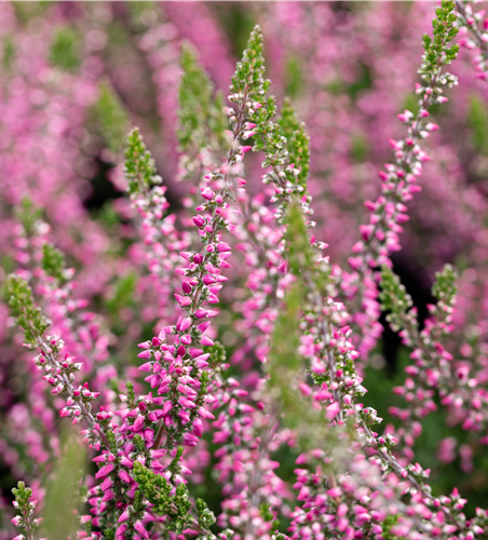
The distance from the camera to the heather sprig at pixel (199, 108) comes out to 18.0 centimetres.
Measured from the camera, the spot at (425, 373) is 24.2 centimetres away.
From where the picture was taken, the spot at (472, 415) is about 23.9 centimetres away.
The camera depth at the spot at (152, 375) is 19.4 centimetres.
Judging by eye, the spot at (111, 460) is 19.1 centimetres from the camera.
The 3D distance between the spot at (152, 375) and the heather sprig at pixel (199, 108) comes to 6.5 centimetres.
